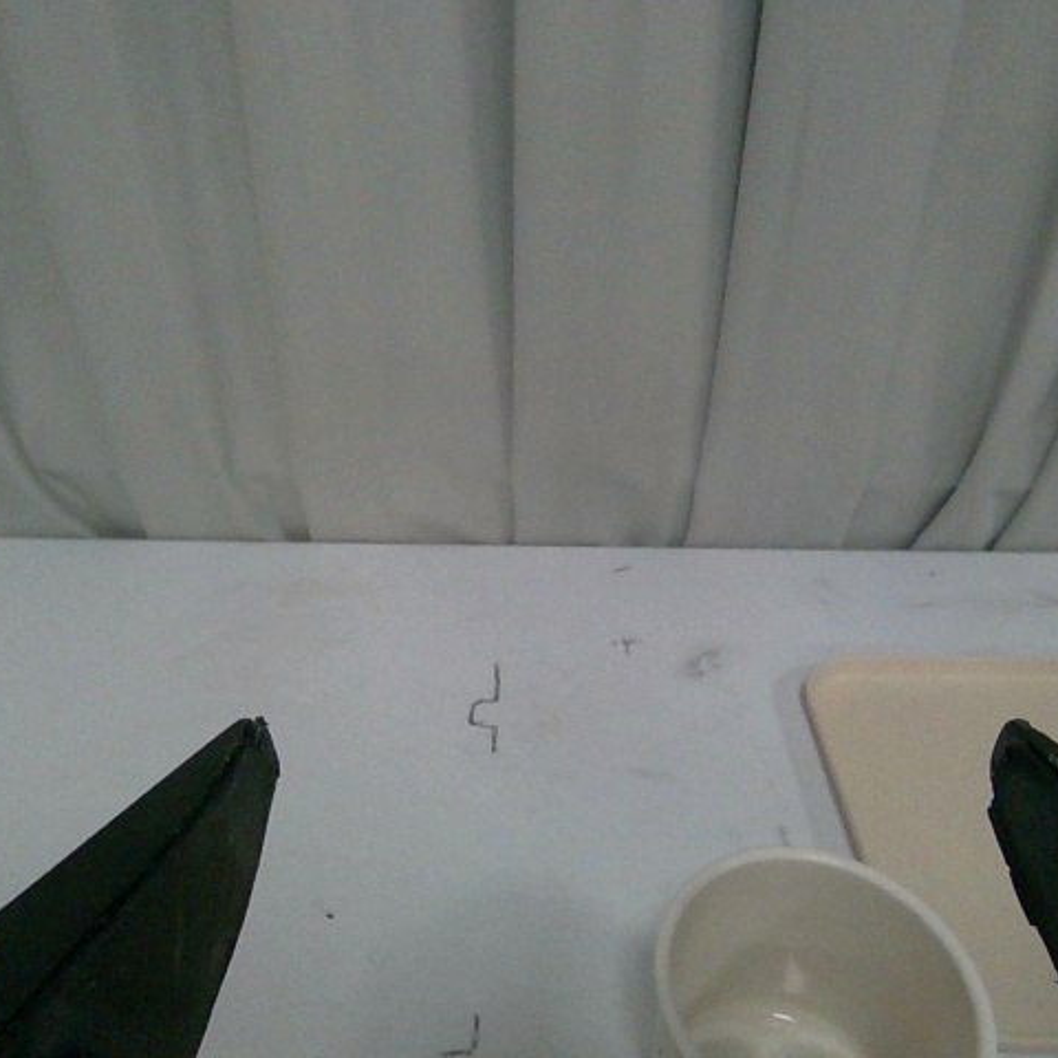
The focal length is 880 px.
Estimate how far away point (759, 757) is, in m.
0.454
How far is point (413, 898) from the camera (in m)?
0.379
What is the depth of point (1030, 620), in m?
0.558
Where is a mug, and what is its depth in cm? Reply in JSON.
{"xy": [823, 970], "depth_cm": 31.8}
